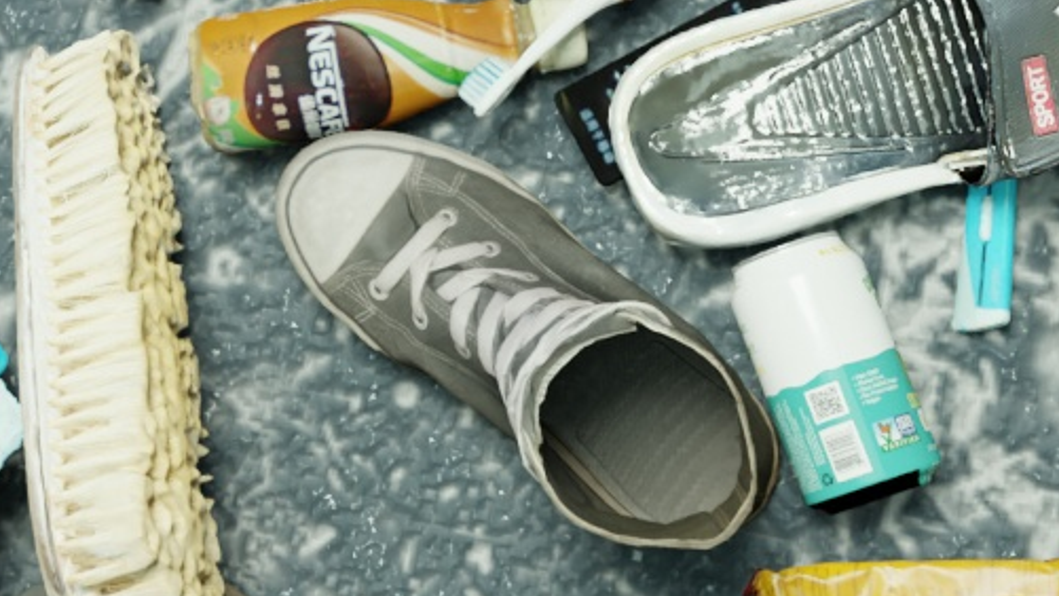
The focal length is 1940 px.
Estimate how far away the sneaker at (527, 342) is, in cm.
75.2
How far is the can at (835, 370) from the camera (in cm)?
75.9
